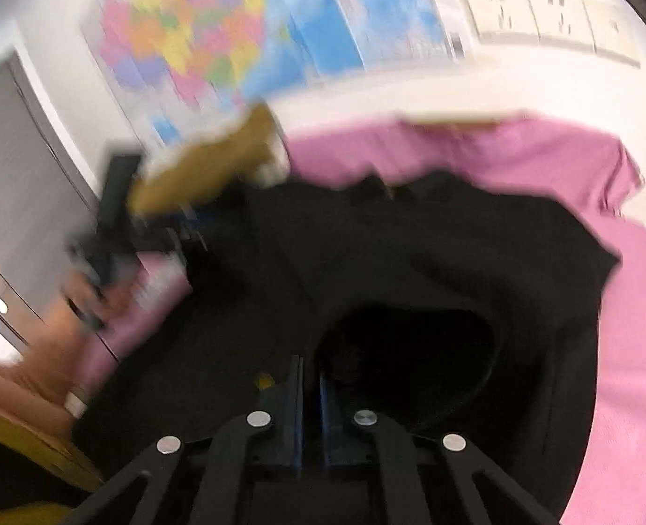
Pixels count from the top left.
Input: The spot at pixel column 442, row 78 or the spot at pixel column 266, row 148, which one's closer?
Output: The spot at pixel column 442, row 78
Input: Judge whether the spot at pixel column 267, row 135 lies more than 46 inches away from the camera.
Output: No
Input: distance from camera to the spot at pixel column 293, row 83? I need it in inches.
Output: 16.8 inches
Input: What is the distance between the camera and the spot at pixel column 412, row 149? I need it in inches.
Output: 15.5 inches
Input: From the camera, how far is the spot at pixel column 431, row 126? I need it in inches.
Output: 14.1 inches
Input: What's the distance to the spot at pixel column 226, row 65 from the camera position? I need it in inches.
Output: 17.4 inches
Input: I want to know how far the spot at pixel column 442, row 78 is from the spot at pixel column 226, row 65. I need it in inches.
Output: 15.4 inches
